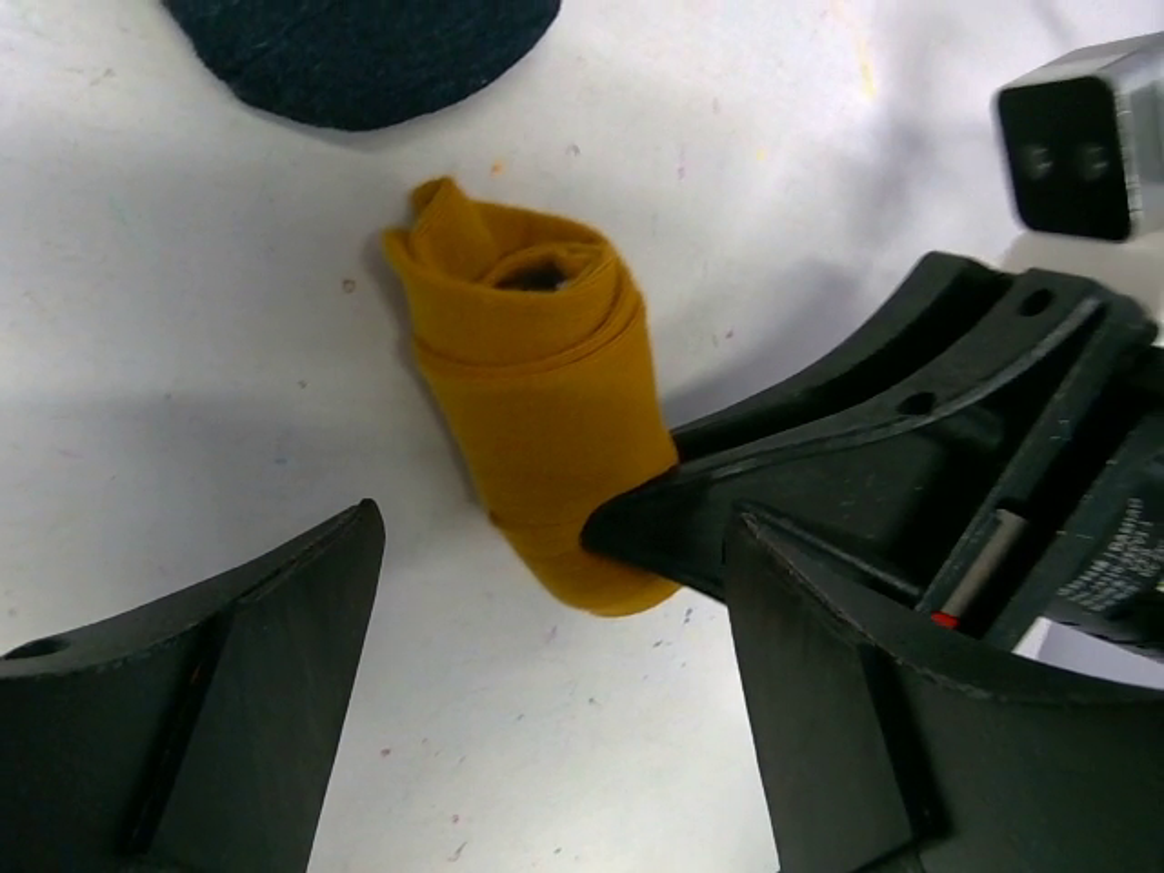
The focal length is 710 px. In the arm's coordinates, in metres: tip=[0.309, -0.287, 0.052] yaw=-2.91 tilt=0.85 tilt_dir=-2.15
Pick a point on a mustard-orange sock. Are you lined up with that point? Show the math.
Mustard-orange sock: pixel (528, 391)
Spot straight below the gripper: (507, 499)
Error right in the image ≈ -0.003 m
Error up in the image ≈ 0.028 m
Image right, in the arm's axes = (cos(yaw), sin(yaw)) = (cos(-2.91), sin(-2.91)) = (-0.973, -0.230)
Image up, in the arm's axes = (-sin(yaw), cos(yaw)) = (0.230, -0.973)
Move = error right × image right + error up × image up = -0.003 × (-0.973, -0.230) + 0.028 × (0.230, -0.973) = (0.009, -0.027) m
Goal = tip + move = (0.309, -0.287) + (0.009, -0.027) = (0.318, -0.314) m
Distance to move = √(0.009² + (-0.027)²) = 0.028 m
Lined up (within 0.02 m)? 0.028 ≥ 0.02, so no
